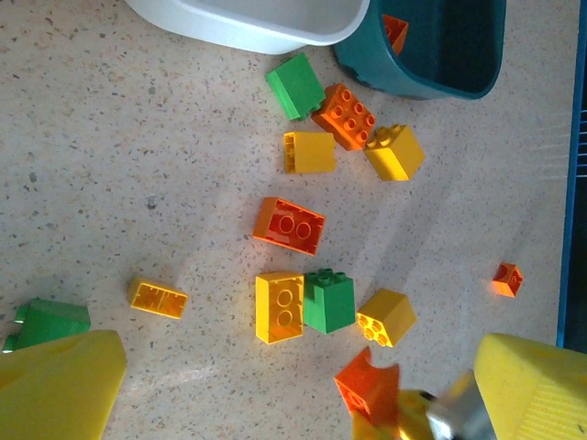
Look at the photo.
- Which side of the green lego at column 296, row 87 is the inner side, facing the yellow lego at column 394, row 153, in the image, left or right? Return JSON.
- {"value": "right"}
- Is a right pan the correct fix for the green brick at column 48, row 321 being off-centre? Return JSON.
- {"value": "no"}
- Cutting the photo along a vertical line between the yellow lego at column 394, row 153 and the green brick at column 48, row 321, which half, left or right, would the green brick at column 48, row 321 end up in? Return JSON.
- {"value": "left"}
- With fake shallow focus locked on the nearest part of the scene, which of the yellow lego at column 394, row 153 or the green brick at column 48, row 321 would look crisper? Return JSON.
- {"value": "the green brick"}
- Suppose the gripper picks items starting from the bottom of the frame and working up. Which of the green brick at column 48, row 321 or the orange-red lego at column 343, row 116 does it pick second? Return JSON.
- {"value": "the orange-red lego"}
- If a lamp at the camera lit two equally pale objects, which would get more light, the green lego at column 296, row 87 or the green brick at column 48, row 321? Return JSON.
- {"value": "the green brick"}
